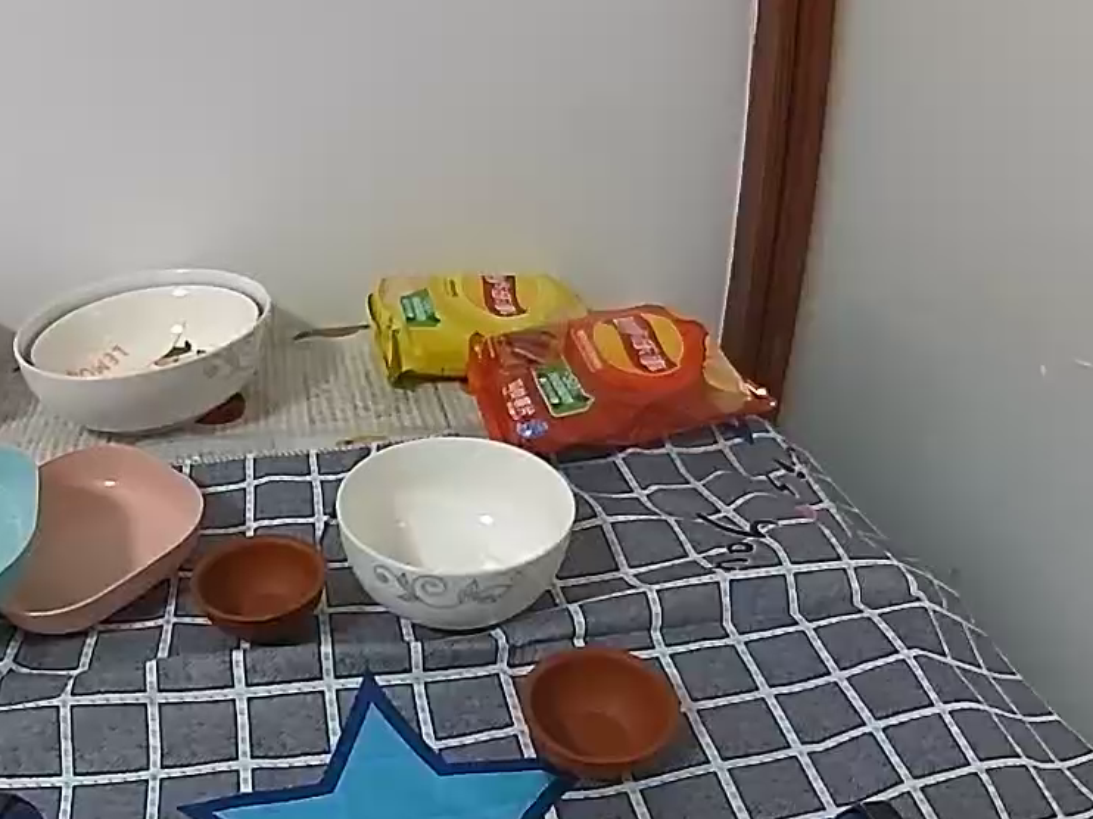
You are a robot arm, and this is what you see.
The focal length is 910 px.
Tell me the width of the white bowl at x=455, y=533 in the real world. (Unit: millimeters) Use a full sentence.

The true width of the white bowl at x=455, y=533 is 119 mm.

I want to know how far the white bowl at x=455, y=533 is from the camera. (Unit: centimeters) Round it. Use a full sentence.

Relative to the camera, the white bowl at x=455, y=533 sits at a depth of 51 cm.

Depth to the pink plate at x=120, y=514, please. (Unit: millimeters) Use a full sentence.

Measured from the camera, the pink plate at x=120, y=514 is 544 mm away.

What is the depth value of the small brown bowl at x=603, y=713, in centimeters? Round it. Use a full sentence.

The small brown bowl at x=603, y=713 appears at a camera distance of 42 cm.

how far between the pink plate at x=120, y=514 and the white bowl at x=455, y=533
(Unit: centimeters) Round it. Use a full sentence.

distance from the pink plate at x=120, y=514 to the white bowl at x=455, y=533 is roughly 21 cm

